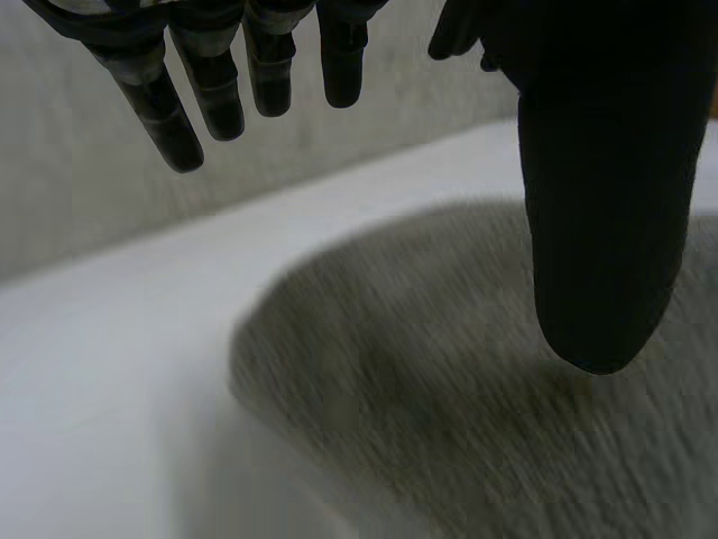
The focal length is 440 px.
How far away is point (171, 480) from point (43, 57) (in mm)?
500

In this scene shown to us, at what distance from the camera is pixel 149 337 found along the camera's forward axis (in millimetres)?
420

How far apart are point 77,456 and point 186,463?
8.2 cm

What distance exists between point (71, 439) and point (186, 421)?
0.277 ft

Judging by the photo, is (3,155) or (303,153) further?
(303,153)

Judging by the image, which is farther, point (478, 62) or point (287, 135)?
point (478, 62)

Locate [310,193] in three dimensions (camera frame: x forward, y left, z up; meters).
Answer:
(0.672, 0.076, 0.121)

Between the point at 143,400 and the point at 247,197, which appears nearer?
the point at 143,400

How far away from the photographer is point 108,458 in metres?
0.312

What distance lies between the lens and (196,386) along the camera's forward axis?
366 mm

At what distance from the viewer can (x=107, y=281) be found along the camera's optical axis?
19.64 inches

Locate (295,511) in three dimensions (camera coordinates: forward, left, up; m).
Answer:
(0.278, 0.041, -0.151)

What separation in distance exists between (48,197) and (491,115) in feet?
2.560

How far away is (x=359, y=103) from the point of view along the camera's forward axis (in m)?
0.729

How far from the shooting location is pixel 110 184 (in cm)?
57.4

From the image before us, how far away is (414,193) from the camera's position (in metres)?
0.636

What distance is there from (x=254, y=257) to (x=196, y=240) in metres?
0.102

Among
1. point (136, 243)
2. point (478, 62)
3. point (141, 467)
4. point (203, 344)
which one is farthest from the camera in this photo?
point (478, 62)

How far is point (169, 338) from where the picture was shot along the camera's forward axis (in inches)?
16.42

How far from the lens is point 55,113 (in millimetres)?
523

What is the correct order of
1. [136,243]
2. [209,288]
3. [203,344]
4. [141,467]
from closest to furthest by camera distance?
[141,467] < [203,344] < [209,288] < [136,243]

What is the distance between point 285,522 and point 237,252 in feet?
1.121

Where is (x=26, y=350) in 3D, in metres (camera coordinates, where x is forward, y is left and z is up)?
(0.409, 0.313, -0.073)
